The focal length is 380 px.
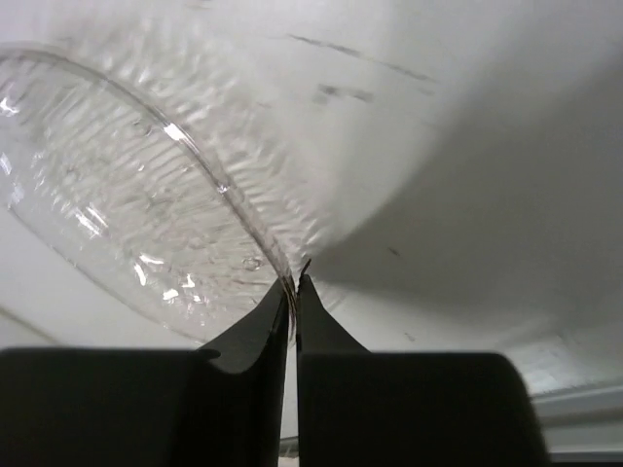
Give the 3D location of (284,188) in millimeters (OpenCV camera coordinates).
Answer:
(-8, -16, 118)

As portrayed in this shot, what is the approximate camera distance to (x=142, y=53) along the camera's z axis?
0.105 meters

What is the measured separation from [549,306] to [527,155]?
52mm

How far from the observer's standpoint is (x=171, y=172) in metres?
0.136

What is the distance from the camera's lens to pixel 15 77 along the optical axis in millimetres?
136

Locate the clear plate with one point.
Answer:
[117, 195]

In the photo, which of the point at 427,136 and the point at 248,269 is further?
the point at 248,269

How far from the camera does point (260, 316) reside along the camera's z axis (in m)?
0.098

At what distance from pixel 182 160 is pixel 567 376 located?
0.150 m

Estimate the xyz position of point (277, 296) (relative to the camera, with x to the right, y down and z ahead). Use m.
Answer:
(-0.010, 0.017, 0.115)

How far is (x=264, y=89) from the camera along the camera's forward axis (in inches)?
3.82

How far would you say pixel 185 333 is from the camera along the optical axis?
0.245 meters

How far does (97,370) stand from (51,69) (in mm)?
134

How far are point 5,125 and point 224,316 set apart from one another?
0.130 metres

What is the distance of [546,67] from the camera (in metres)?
0.069

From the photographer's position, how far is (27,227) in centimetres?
23.5

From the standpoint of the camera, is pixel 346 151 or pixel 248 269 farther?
pixel 248 269

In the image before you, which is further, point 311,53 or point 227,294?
point 227,294
